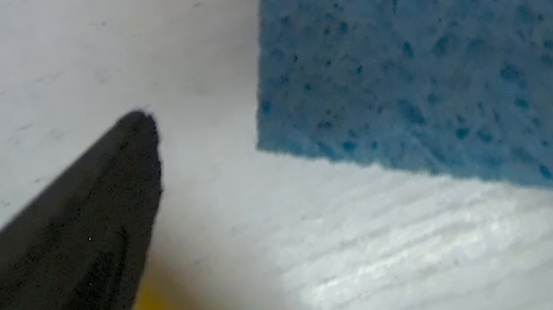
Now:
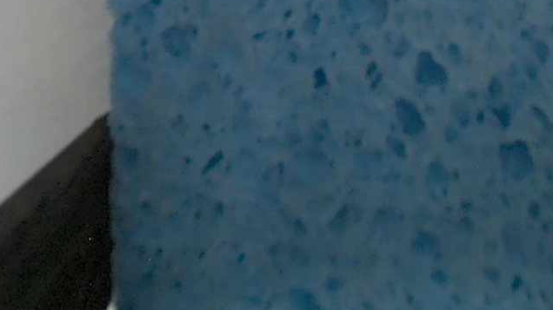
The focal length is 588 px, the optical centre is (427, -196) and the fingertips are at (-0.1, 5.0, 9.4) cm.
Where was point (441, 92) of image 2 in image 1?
out of view
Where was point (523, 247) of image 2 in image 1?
out of view
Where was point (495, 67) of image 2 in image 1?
out of view
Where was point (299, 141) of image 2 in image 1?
out of view
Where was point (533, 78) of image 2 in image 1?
out of view
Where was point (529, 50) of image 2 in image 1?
out of view
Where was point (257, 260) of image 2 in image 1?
[372, 72]
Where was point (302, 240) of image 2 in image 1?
[409, 60]
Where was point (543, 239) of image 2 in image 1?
out of view
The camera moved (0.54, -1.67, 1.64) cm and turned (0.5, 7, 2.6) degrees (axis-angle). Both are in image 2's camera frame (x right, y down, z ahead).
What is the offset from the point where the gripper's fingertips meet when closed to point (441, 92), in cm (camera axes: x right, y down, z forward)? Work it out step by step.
In image 1: out of view, so can't triangulate
Depth by eye ≈ 8.1 cm
Right of the camera ≈ 0.2 cm
Down from the camera ≈ 3.7 cm
From the fingertips = (right, down, depth) - fingertips = (0.2, 3.7, 8.1) - (-0.1, 5.0, 9.4) = (0.3, -1.3, -1.3) cm
Between the fingers? maybe
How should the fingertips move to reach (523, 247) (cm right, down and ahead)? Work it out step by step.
In image 1: out of view, so can't triangulate
Depth by eye ≈ 8.1 cm
Right of the camera ≈ 1.3 cm
Down from the camera ≈ 5.7 cm
From the fingertips = (right, down, depth) - fingertips = (1.3, 5.7, 8.1) - (-0.1, 5.0, 9.4) = (1.4, 0.7, -1.3) cm
Between the fingers? yes
